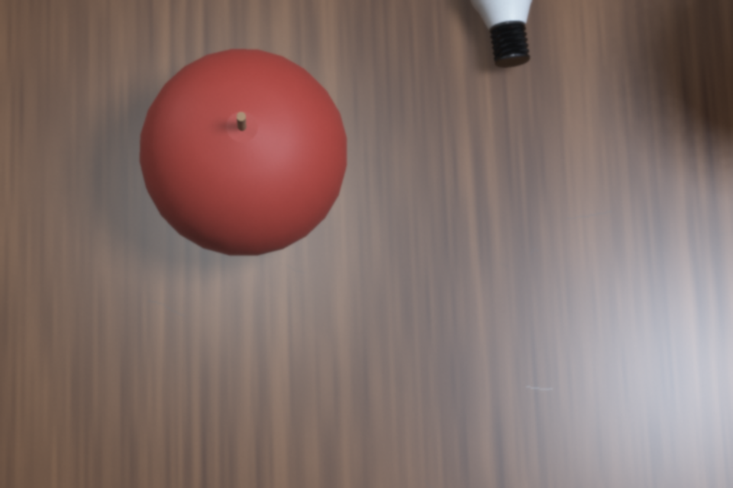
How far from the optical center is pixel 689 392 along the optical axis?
0.416 meters

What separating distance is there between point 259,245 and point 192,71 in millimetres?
53

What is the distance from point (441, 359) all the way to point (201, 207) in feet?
0.313

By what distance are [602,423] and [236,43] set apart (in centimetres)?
16.9

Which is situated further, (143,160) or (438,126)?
(438,126)

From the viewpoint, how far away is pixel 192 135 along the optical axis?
0.365m

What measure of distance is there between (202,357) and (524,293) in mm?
104

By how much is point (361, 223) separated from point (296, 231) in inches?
1.69

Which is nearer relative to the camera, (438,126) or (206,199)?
(206,199)

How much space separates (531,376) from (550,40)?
112 millimetres

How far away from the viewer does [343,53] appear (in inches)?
16.91

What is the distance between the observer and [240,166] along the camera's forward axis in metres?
0.363

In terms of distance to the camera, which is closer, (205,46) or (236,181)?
(236,181)

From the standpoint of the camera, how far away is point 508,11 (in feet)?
1.370

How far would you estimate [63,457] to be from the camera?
0.399 meters

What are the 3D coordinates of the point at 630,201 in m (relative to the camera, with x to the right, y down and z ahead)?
(0.086, -0.014, 0.427)

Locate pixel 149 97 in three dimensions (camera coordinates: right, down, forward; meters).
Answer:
(-0.070, -0.047, 0.422)

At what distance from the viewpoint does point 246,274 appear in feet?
1.357

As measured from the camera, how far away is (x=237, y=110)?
1.197 ft

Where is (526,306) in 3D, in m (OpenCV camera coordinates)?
(0.051, 0.020, 0.418)

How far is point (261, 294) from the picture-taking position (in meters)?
0.413
